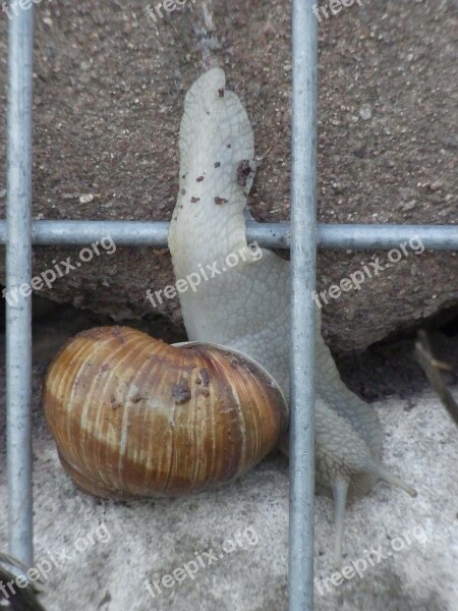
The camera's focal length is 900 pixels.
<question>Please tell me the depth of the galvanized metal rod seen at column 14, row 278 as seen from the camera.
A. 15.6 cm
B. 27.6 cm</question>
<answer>A.</answer>
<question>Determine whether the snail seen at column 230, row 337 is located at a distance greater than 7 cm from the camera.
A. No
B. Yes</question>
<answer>B.</answer>
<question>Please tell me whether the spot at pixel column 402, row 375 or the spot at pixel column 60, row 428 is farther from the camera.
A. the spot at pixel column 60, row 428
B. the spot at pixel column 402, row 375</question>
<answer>B.</answer>
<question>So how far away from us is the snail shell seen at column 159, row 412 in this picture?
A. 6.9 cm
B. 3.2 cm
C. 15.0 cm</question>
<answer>C.</answer>
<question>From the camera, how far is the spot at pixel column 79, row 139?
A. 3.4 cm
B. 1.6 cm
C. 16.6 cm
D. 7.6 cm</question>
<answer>C.</answer>
